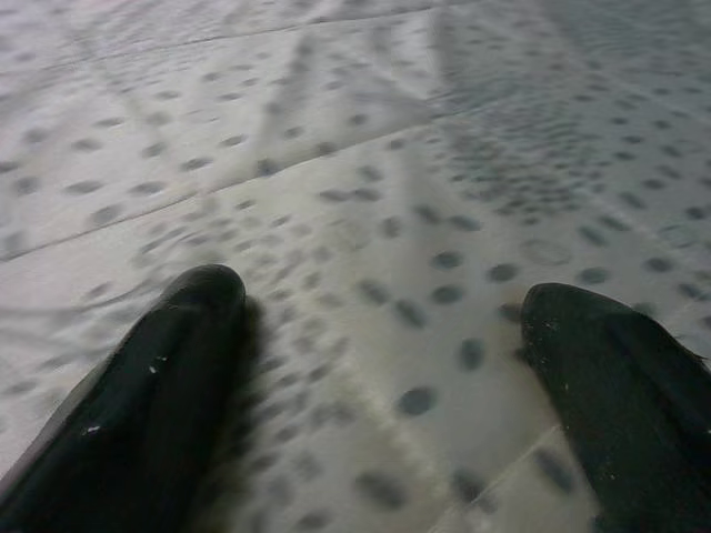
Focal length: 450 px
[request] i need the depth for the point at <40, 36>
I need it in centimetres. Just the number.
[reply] 19.2
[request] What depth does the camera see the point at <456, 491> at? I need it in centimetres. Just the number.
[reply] 8.0
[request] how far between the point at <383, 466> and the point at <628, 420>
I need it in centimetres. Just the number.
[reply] 4.1
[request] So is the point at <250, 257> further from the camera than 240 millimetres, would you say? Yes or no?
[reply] no
